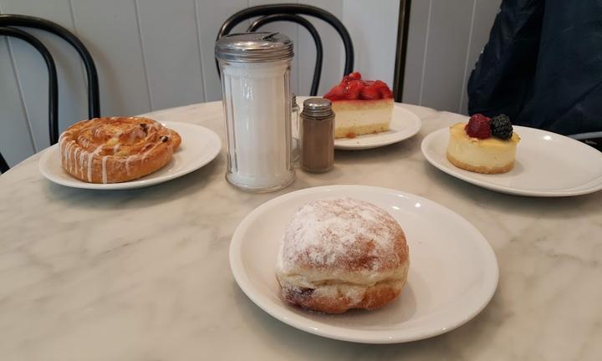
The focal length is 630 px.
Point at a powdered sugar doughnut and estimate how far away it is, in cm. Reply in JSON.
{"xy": [341, 256], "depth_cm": 41.2}
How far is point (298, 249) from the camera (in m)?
0.420
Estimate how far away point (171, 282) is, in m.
0.462
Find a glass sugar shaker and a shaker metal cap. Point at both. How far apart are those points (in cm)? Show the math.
Glass sugar shaker: at (257, 108), depth ≈ 56.0 cm
Shaker metal cap: at (254, 47), depth ≈ 53.0 cm
Offset in the image plane ≈ 4.8 cm
Depth offset = 56.0 - 53.0 = 3.0 cm
Distance = √(offset in the image plane² + depth offset²) = √(4.8² + 3.0²) = 5.7 cm
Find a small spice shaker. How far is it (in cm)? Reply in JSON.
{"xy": [317, 135], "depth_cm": 60.5}
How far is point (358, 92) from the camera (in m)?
0.707
